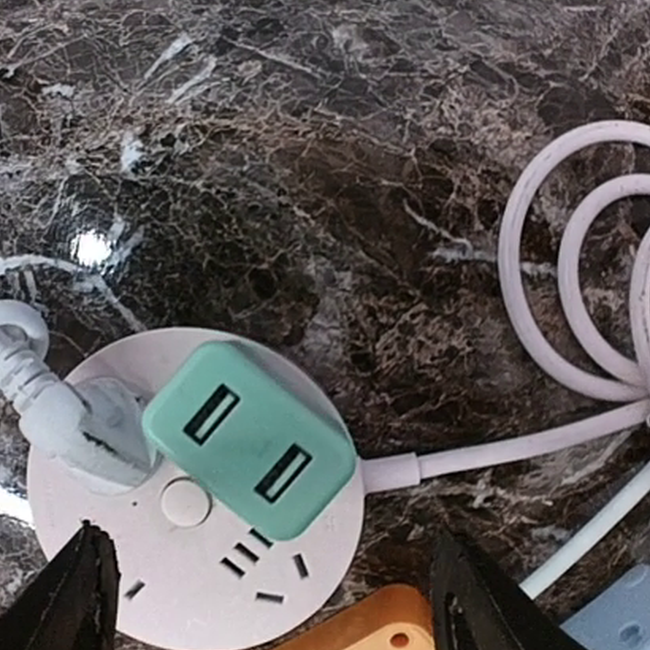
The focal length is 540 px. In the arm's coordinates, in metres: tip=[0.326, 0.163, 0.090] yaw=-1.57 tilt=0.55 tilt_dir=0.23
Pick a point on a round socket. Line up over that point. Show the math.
Round socket: pixel (224, 587)
Where the gripper would land: (292, 550)
Offset right in the picture: about -0.025 m
Offset up in the picture: about -0.030 m
Picture right, in the arm's axes = (cos(yaw), sin(yaw)) = (cos(-1.57), sin(-1.57)) = (0.001, -1.000)
Picture up, in the arm's axes = (-sin(yaw), cos(yaw)) = (1.000, 0.001)
Move = offset right * picture right + offset up * picture up = -0.025 * (0.001, -1.000) + (-0.030) * (1.000, 0.001) = (-0.030, 0.025) m
Target = tip + move = (0.326, 0.163) + (-0.030, 0.025) = (0.296, 0.188) m
Length of the move = sqrt((-0.030)^2 + 0.025^2) = 0.039 m
Lined up before moving (within 0.02 m)? 0.039 >= 0.02, so no
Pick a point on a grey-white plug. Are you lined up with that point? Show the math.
Grey-white plug: pixel (87, 435)
Where the gripper would land: (292, 550)
Offset right in the picture: about -0.052 m
Offset up in the picture: about 0.019 m
Picture right, in the arm's axes = (cos(yaw), sin(yaw)) = (cos(-1.57), sin(-1.57)) = (0.001, -1.000)
Picture up, in the arm's axes = (-sin(yaw), cos(yaw)) = (1.000, 0.001)
Move = offset right * picture right + offset up * picture up = -0.052 * (0.001, -1.000) + 0.019 * (1.000, 0.001) = (0.019, 0.052) m
Target = tip + move = (0.326, 0.163) + (0.019, 0.052) = (0.345, 0.215) m
Length of the move = sqrt(0.019^2 + 0.052^2) = 0.055 m
Lined up (within 0.02 m)? 0.055 >= 0.02, so no
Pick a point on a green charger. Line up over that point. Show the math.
Green charger: pixel (249, 441)
Where the gripper would land: (292, 550)
Offset right in the picture: about -0.008 m
Offset up in the picture: about 0.023 m
Picture right, in the arm's axes = (cos(yaw), sin(yaw)) = (cos(-1.57), sin(-1.57)) = (0.001, -1.000)
Picture up, in the arm's axes = (-sin(yaw), cos(yaw)) = (1.000, 0.001)
Move = offset right * picture right + offset up * picture up = -0.008 * (0.001, -1.000) + 0.023 * (1.000, 0.001) = (0.023, 0.008) m
Target = tip + move = (0.326, 0.163) + (0.023, 0.008) = (0.349, 0.171) m
Length of the move = sqrt(0.023^2 + 0.008^2) = 0.024 m
Lined up before moving (within 0.02 m)? 0.024 >= 0.02, so no
